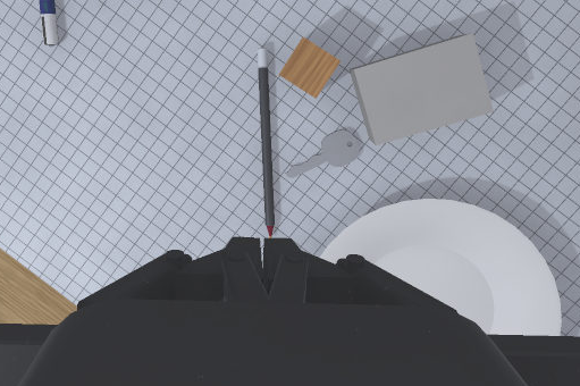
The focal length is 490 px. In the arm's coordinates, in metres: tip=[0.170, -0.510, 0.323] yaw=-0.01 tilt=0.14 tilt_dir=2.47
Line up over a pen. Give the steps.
Pen: at (266, 139)
Going straight down, the gripper lands at: (281, 141)
Error right in the picture ≈ -0.011 m
Error up in the picture ≈ 0.003 m
Picture right, in the arm's axes = (cos(yaw), sin(yaw)) = (cos(-0.01), sin(-0.01)) = (1.000, -0.010)
Picture up, in the arm's axes = (-sin(yaw), cos(yaw)) = (0.010, 1.000)
Move = error right × picture right + error up × picture up = -0.011 × (1.000, -0.010) + 0.003 × (0.010, 1.000) = (-0.011, 0.003) m
Target = tip + move = (0.170, -0.510) + (-0.011, 0.003) = (0.159, -0.507) m
Distance to move = √((-0.011)² + 0.003²) = 0.011 m
Already lined up (within 0.02 m)? 0.011 < 0.02, so yes
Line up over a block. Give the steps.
Block: at (309, 67)
Going straight down, the gripper lands at: (281, 141)
Error right in the picture ≈ 0.016 m
Error up in the picture ≈ 0.055 m
Picture right, in the arm's axes = (cos(yaw), sin(yaw)) = (cos(-0.01), sin(-0.01)) = (1.000, -0.010)
Picture up, in the arm's axes = (-sin(yaw), cos(yaw)) = (0.010, 1.000)
Move = error right × picture right + error up × picture up = 0.016 × (1.000, -0.010) + 0.055 × (0.010, 1.000) = (0.017, 0.055) m
Target = tip + move = (0.170, -0.510) + (0.017, 0.055) = (0.187, -0.455) m
Distance to move = √(0.017² + 0.055²) = 0.058 m
Already lined up (within 0.02 m)? 0.058 ≥ 0.02, so no
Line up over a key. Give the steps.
Key: at (330, 153)
Going straight down, the gripper lands at: (281, 141)
Error right in the picture ≈ 0.035 m
Error up in the picture ≈ -0.006 m
Picture right, in the arm's axes = (cos(yaw), sin(yaw)) = (cos(-0.01), sin(-0.01)) = (1.000, -0.010)
Picture up, in the arm's axes = (-sin(yaw), cos(yaw)) = (0.010, 1.000)
Move = error right × picture right + error up × picture up = 0.035 × (1.000, -0.010) + (-0.006) × (0.010, 1.000) = (0.035, -0.006) m
Target = tip + move = (0.170, -0.510) + (0.035, -0.006) = (0.205, -0.516) m
Distance to move = √(0.035² + (-0.006)²) = 0.036 m
Already lined up (within 0.02 m)? 0.036 ≥ 0.02, so no
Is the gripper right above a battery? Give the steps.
Battery: at (48, 14)
Going straight down, the gripper lands at: (281, 141)
Error right in the picture ≈ -0.171 m
Error up in the picture ≈ 0.087 m
Picture right, in the arm's axes = (cos(yaw), sin(yaw)) = (cos(-0.01), sin(-0.01)) = (1.000, -0.010)
Picture up, in the arm's axes = (-sin(yaw), cos(yaw)) = (0.010, 1.000)
Move = error right × picture right + error up × picture up = -0.171 × (1.000, -0.010) + 0.087 × (0.010, 1.000) = (-0.170, 0.089) m
Target = tip + move = (0.170, -0.510) + (-0.170, 0.089) = (0.000, -0.421) m
Distance to move = √((-0.170)² + 0.089²) = 0.192 m
Lined up (within 0.02 m)? 0.192 ≥ 0.02, so no
